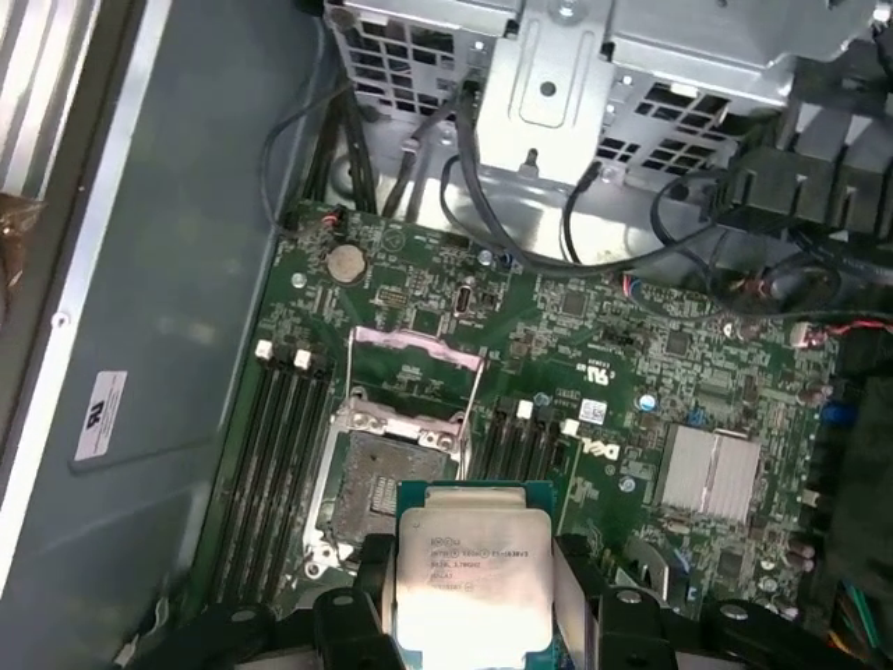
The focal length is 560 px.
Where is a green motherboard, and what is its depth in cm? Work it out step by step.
Pixel: (600, 394)
Endpoints: (235, 404), (795, 528)
Size in the image = √((795 - 235)² + (528 - 404)²) = 574 px
Actual size ≈ 30.1 cm
Depth = focal length · actual size / size in the image = 560 · 30.1 / 574 = 29.4 cm
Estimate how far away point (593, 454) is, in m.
0.290
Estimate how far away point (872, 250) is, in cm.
22.3
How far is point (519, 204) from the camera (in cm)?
31.3
